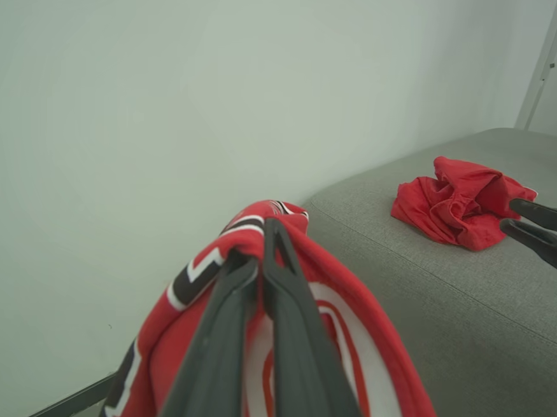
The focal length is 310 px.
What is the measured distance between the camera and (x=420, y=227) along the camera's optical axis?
1.657 feet

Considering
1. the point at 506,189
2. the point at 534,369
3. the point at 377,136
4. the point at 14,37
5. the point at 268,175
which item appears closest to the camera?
the point at 14,37

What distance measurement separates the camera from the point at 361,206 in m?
0.589

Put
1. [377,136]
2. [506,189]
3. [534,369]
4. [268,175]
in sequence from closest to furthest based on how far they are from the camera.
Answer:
[534,369] < [506,189] < [268,175] < [377,136]

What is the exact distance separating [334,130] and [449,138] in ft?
2.092

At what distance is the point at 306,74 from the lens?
586mm

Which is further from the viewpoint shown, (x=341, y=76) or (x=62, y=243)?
(x=341, y=76)

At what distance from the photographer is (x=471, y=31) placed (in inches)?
35.88

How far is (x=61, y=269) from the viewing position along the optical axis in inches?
17.12

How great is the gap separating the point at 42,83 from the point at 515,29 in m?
1.428

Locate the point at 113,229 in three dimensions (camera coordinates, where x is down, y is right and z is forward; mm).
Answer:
(33, -257, 465)

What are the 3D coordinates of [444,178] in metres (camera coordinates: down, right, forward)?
(-0.047, 0.260, 0.494)

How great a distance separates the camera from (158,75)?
41.7 centimetres

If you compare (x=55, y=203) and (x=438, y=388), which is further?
(x=438, y=388)

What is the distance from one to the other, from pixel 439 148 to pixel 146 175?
844 millimetres

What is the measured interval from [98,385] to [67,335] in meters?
0.157

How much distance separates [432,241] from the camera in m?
0.499

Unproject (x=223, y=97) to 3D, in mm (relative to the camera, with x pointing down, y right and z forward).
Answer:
(-179, -88, 496)

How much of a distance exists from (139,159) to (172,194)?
8.4 cm

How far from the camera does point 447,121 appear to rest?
105.4 centimetres

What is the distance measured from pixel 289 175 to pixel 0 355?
1.937ft

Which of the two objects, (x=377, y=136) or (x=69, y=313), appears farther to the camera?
(x=377, y=136)

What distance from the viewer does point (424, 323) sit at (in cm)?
46.0
